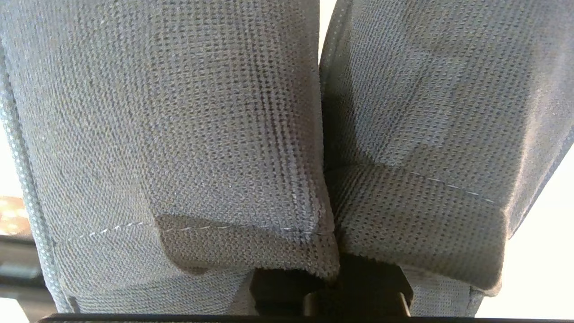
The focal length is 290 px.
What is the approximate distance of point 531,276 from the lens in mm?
480

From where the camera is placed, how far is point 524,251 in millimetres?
456

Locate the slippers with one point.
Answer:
[189,135]
